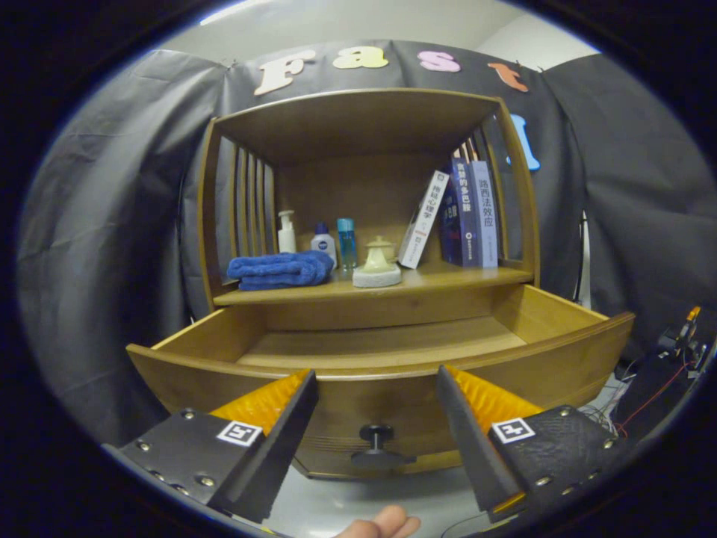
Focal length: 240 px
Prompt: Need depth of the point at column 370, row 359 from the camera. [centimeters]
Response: 35.2

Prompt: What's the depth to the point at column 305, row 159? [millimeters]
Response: 636

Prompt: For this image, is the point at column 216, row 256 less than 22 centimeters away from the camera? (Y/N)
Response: N

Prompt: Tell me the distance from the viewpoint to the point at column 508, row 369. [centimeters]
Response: 13.9

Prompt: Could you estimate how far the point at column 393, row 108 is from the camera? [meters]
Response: 0.379

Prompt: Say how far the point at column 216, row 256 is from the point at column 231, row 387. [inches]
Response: 11.6

